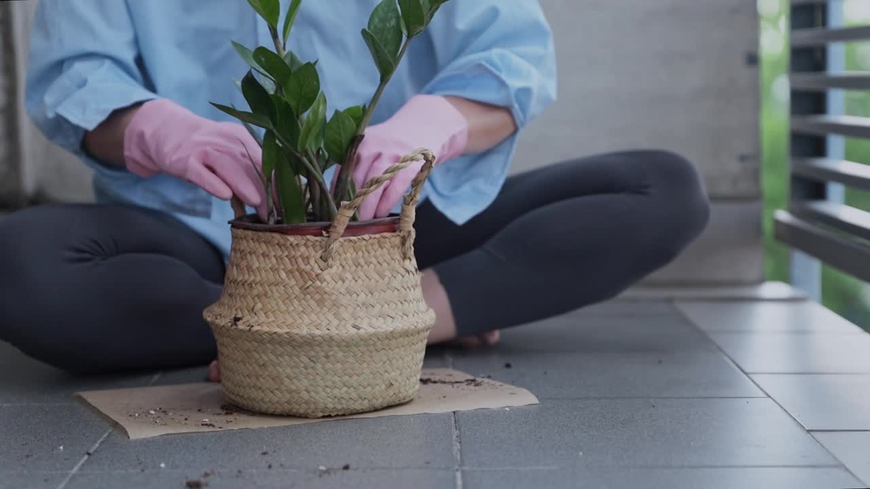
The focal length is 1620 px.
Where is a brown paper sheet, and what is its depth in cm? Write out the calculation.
Location: (223, 418)
Opposite edges: (81, 396), (530, 393)
Span in pixels = √((530 - 81)² + (396 - 393)²) = 449 px
Real span ≈ 50.5 cm
Distance = focal length · real span / span in pixels = 1620 · 50.5 / 449 = 182.2 cm
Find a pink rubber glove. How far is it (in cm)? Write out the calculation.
Location: (195, 151)
Opposite edges: (129, 124), (261, 182)
Span in pixels = √((261 - 129)² + (182 - 124)²) = 144 px
Real span ≈ 16.2 cm
Distance = focal length · real span / span in pixels = 1620 · 16.2 / 144 = 182.2 cm
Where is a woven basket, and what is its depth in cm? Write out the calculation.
Location: (323, 314)
Opposite edges: (230, 400), (433, 160)
Span in pixels = √((433 - 230)² + (400 - 160)²) = 314 px
Real span ≈ 33.5 cm
Distance = focal length · real span / span in pixels = 1620 · 33.5 / 314 = 172.8 cm
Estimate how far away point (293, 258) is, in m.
1.706
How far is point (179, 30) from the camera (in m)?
2.064
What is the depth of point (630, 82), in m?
2.656
